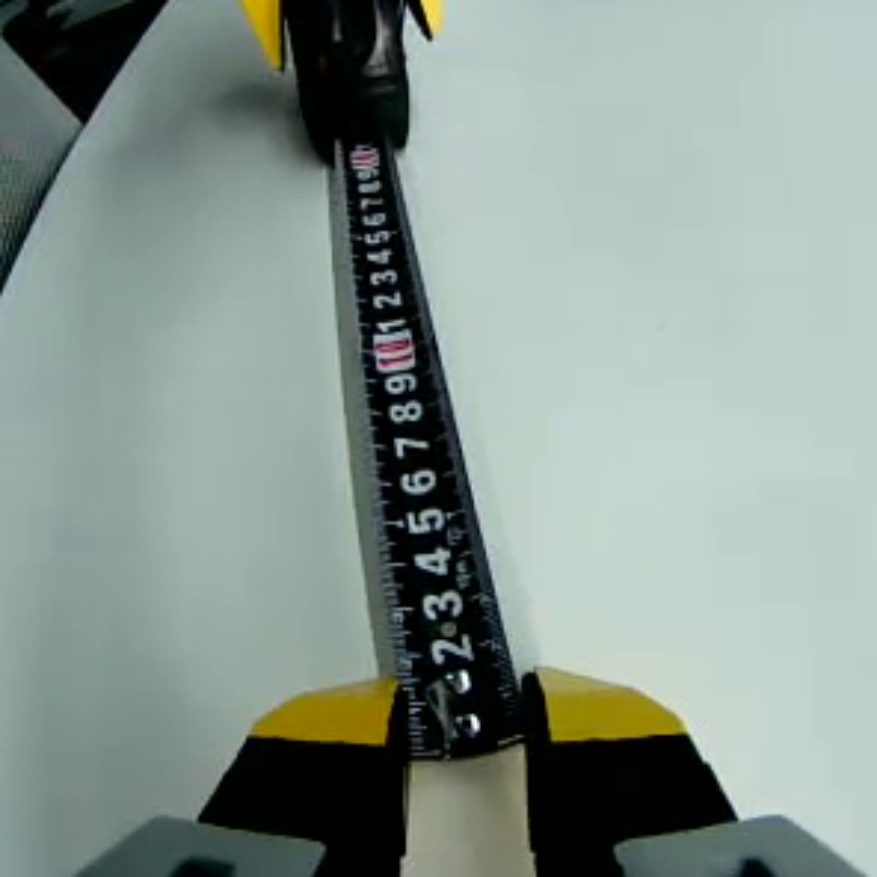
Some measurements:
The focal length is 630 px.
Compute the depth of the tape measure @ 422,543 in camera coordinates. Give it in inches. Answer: about 5.1 inches
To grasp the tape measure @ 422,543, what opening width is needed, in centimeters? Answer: about 2.5 centimeters
